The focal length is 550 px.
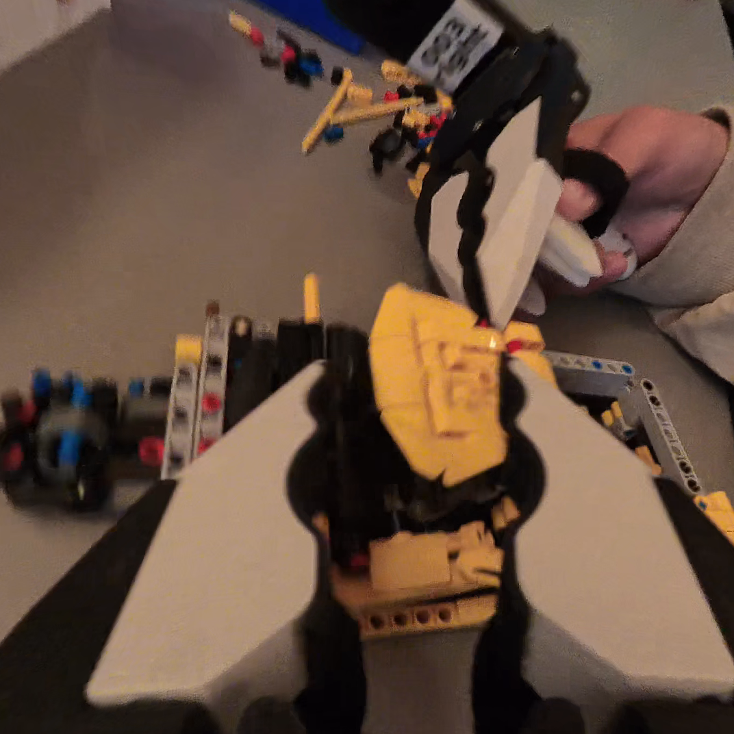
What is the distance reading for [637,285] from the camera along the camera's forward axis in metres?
0.312

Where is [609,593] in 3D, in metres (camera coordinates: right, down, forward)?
(0.033, 0.031, 0.068)

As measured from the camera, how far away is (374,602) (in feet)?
0.522

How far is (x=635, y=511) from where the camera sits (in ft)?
0.264

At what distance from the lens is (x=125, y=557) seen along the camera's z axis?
0.080 metres

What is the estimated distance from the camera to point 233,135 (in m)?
0.316

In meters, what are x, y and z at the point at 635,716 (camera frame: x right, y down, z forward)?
(0.030, 0.039, 0.056)

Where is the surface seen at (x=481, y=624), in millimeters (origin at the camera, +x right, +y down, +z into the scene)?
(43, 95, 190)

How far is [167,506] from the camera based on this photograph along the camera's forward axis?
89 mm

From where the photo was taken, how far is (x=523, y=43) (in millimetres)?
256

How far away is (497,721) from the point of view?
0.171m

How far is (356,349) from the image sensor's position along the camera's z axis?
0.181 meters
